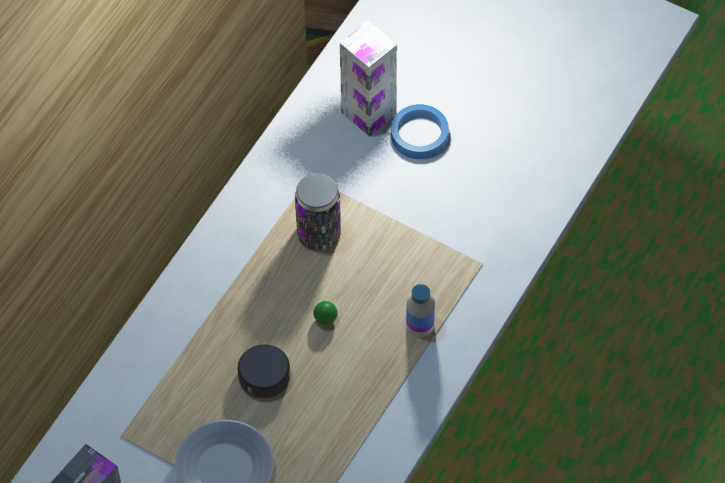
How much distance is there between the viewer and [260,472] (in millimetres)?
3875

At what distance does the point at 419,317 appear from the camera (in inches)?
155.89

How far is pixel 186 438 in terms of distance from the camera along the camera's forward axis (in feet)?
12.787

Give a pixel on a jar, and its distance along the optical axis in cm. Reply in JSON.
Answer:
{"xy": [318, 211], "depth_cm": 400.1}

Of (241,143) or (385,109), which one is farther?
(241,143)

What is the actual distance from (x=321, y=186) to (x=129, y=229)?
0.805m

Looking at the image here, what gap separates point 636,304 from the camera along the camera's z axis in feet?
16.549

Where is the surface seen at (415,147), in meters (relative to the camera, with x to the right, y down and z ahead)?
(0.091, -0.161, 4.185)

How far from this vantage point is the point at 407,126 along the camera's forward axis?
423.7 cm

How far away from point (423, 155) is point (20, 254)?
73.6 cm

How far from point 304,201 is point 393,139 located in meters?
0.278

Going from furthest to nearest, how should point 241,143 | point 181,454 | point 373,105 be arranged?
point 241,143 > point 373,105 > point 181,454

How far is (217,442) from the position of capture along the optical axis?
391.0 centimetres

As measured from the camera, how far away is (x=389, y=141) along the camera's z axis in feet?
13.849

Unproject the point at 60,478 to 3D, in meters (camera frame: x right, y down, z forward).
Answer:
(-0.459, 0.361, 3.716)

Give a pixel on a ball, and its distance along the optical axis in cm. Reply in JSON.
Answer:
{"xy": [325, 312], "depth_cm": 399.7}

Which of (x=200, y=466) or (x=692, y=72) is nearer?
(x=200, y=466)

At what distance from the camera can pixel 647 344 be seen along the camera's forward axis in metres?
4.994

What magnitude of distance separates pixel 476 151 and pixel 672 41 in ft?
1.385
